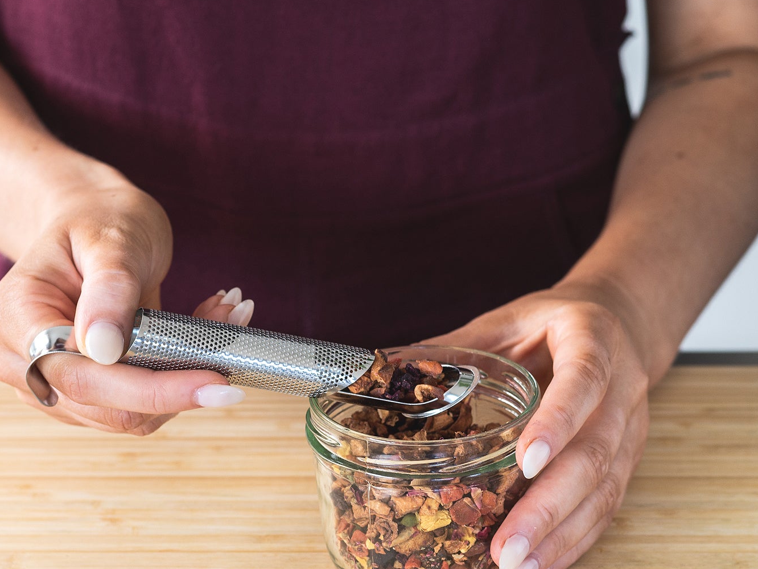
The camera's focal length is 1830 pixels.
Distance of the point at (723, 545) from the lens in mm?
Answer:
741 millimetres
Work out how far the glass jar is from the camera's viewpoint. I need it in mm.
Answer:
694 millimetres
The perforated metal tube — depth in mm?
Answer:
686 millimetres
